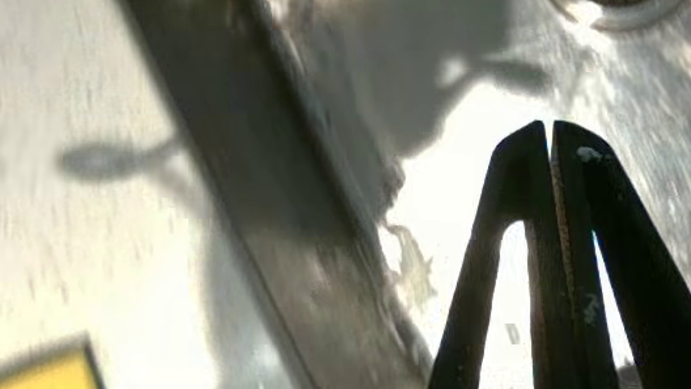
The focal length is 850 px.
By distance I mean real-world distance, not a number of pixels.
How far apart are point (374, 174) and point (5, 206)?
24.5 centimetres

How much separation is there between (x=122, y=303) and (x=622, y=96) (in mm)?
337

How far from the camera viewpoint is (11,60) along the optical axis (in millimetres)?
370

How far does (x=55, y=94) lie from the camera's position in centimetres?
36.9

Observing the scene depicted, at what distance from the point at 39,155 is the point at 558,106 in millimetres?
318

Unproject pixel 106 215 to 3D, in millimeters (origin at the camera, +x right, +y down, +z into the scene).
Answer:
(-96, 9, 370)

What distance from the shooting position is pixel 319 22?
1.810 feet

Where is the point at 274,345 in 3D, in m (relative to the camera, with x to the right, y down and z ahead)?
(-0.028, 0.064, 0.368)

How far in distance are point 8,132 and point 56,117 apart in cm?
2.1

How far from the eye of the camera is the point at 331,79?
1.818 feet

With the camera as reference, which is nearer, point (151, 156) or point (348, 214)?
point (151, 156)

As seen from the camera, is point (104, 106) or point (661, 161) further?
point (661, 161)

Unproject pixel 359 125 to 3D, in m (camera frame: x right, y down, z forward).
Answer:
(0.011, -0.045, 0.556)

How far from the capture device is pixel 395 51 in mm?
551

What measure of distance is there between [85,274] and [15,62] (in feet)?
0.300

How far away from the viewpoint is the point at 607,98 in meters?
0.537

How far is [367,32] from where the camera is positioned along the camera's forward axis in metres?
0.550

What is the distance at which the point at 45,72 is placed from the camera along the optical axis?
0.368 m

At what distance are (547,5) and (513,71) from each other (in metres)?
0.048

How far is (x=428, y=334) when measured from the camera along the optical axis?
565 mm

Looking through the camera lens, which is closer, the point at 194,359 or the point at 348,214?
the point at 194,359
